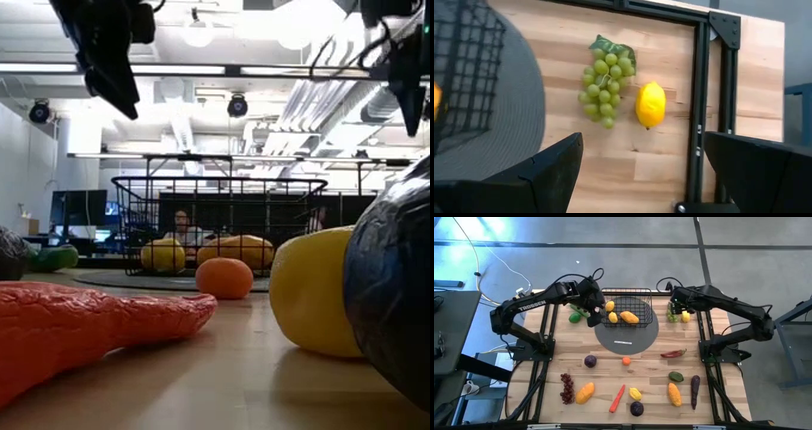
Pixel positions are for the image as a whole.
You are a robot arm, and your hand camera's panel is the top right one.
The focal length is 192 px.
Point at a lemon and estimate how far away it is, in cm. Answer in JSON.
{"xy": [650, 105], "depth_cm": 28.0}
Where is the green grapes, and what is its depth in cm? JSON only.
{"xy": [605, 86], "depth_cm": 27.7}
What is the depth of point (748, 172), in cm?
7.4
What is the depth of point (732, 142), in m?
0.085
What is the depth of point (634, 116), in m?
0.321
